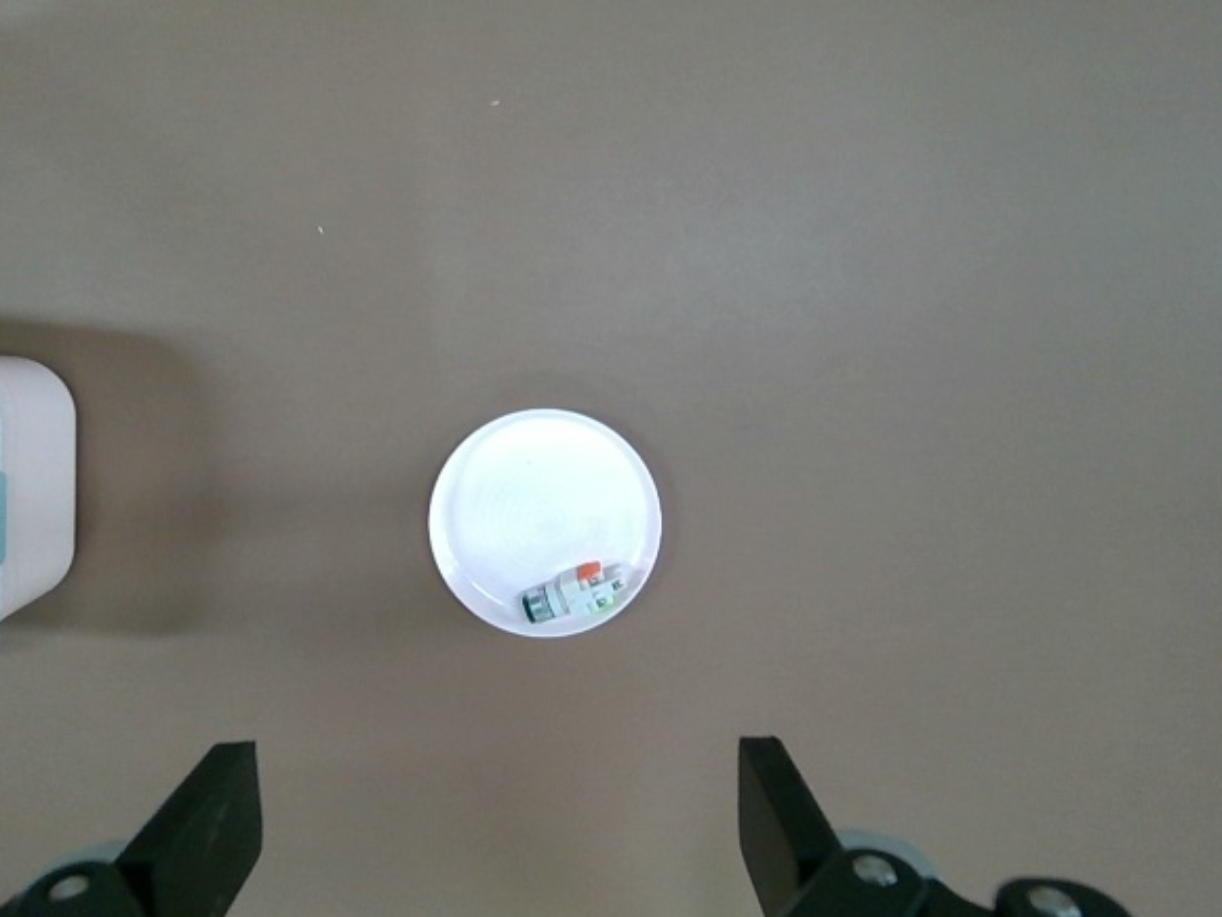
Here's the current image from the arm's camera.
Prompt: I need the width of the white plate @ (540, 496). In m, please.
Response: 0.183

